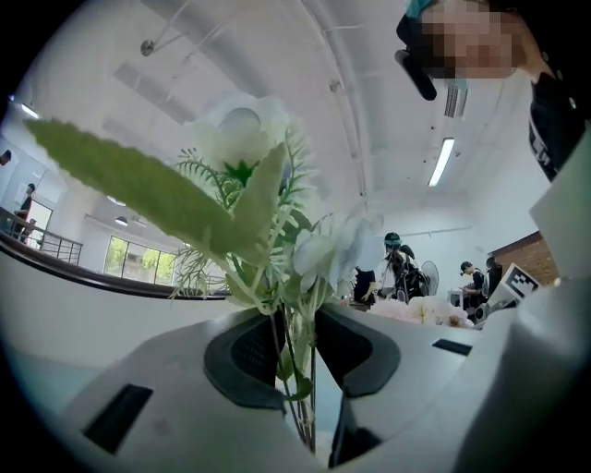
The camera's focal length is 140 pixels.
the spot at pixel column 363, row 126 camera depth: 1.9 meters
distance from the spot at pixel column 361, row 194 to the spot at pixel column 363, row 126: 1.9 meters
more distant of the spot at pixel column 404, row 137 / the spot at pixel column 361, row 194: the spot at pixel column 361, row 194
the spot at pixel column 426, row 188 vs the spot at pixel column 392, row 127 nearer: the spot at pixel column 392, row 127
